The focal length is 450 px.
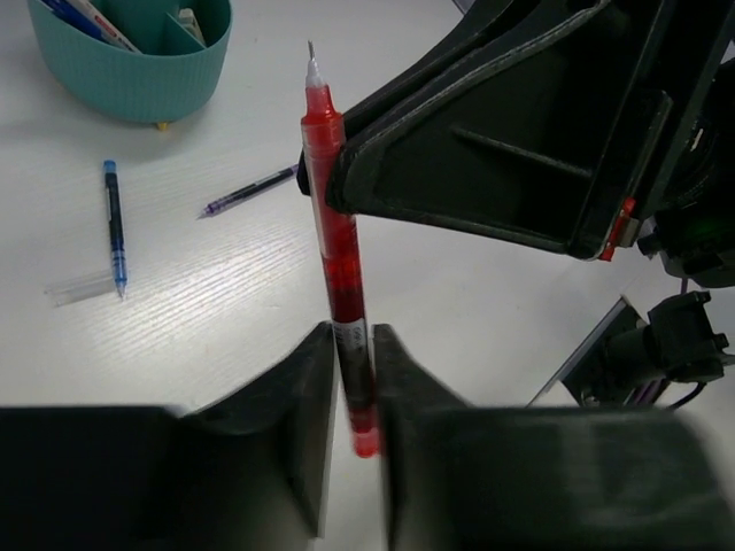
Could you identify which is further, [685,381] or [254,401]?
[685,381]

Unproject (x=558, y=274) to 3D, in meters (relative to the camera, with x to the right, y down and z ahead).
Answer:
(0.247, -0.009, 0.588)

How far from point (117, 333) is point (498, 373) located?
36.2 cm

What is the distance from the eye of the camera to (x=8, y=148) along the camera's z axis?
347 millimetres

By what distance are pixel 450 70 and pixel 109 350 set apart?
12.43 inches

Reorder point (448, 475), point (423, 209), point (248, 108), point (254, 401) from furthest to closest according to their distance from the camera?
point (248, 108), point (423, 209), point (254, 401), point (448, 475)

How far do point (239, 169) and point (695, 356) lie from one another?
1.603 ft

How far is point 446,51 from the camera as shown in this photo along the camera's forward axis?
128mm

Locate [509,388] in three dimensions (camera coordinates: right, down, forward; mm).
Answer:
(148, 114, 477)

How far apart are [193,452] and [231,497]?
0.014m

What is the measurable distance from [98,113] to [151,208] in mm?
102

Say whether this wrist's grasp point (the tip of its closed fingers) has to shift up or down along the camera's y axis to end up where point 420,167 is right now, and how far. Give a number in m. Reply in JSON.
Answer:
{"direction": "up", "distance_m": 0.044}

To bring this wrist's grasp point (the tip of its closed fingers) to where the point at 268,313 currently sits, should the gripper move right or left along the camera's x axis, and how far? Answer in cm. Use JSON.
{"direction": "left", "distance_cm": 8.3}

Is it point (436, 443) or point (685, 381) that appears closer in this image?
point (436, 443)

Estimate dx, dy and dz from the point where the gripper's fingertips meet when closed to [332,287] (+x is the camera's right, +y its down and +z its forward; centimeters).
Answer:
(-0.3, -1.5, -4.0)

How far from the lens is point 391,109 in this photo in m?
0.110

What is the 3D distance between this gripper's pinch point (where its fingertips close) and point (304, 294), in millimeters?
268

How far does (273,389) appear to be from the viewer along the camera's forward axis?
0.291 feet

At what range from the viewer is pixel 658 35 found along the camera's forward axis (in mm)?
122

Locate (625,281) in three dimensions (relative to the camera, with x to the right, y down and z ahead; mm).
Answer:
(371, 0, 650)

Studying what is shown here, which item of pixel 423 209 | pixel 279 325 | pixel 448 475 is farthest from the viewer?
pixel 279 325

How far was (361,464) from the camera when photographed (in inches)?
14.75

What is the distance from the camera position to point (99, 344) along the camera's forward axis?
323 mm

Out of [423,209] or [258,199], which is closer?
[423,209]

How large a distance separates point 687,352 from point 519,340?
0.164 m

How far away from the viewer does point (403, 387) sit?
89 millimetres

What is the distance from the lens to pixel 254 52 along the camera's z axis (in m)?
0.503
